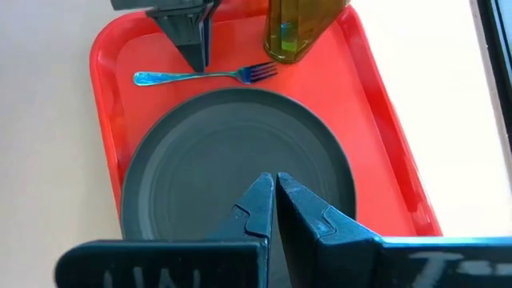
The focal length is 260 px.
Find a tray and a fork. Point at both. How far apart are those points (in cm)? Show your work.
Tray: pixel (333, 82), depth ≈ 37.8 cm
Fork: pixel (254, 73), depth ≈ 36.1 cm
Offset in the image plane ≈ 11.4 cm
Depth offset = 37.8 - 36.1 = 1.7 cm
Straight-line distance = √(offset in the image plane² + depth offset²) = √(11.4² + 1.7²) = 11.5 cm
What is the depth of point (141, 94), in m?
0.337
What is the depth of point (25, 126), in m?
0.313
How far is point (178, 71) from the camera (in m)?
0.349
